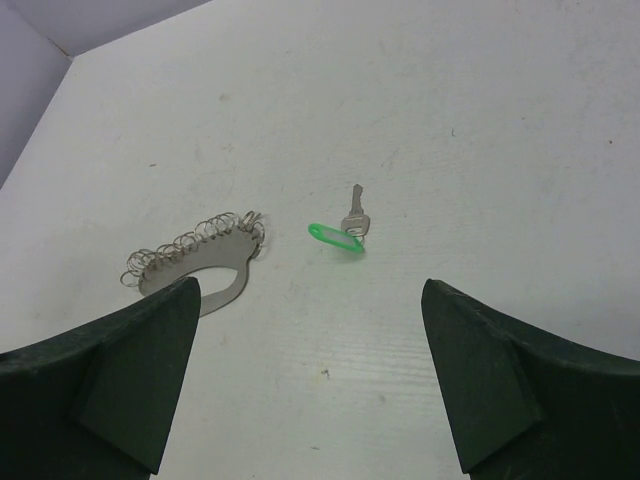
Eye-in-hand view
Query: Align with the key near x=345, y=233: left or right? Answer in a sentence.
Result: To bring the tool in line with the key near x=345, y=233, nudge it right.
Query: How far does the TCP still need to travel forward to reach the level of the key near x=345, y=233? Answer in a sentence.
Result: Ignoring sideways offset, the key near x=345, y=233 is ahead of the fingertips along the gripper's pointing direction by 12.6 centimetres.
